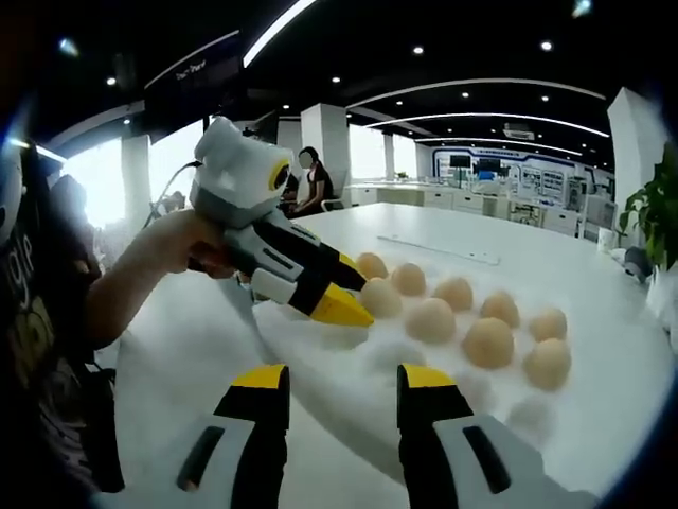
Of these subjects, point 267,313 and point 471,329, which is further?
point 267,313

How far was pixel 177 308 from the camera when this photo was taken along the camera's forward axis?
0.868 feet

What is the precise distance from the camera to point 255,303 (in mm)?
228

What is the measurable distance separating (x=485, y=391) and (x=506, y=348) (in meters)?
0.034

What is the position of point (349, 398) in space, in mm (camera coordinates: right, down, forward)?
(4, 83, 119)

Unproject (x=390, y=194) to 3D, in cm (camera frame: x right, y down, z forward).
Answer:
(70.2, -98.9, 313.2)

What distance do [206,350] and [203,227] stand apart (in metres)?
0.129

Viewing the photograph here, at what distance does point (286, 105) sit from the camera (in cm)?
373.4

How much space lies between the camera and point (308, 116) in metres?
3.900

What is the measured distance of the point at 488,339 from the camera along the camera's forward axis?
12.3 centimetres

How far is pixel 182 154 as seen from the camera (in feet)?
10.159

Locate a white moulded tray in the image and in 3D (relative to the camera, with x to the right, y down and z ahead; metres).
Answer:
(318, 361), at (-0.017, 0.071, 0.149)

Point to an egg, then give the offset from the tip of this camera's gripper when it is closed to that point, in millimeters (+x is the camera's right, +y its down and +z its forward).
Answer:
[379,298], offset (21, -23, 65)

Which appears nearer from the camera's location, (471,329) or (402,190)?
(471,329)

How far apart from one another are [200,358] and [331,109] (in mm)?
4817

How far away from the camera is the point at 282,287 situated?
0.151 meters

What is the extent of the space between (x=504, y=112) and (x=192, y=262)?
5.608m

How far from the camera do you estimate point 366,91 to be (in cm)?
340.7

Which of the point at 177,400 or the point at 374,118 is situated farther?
the point at 374,118
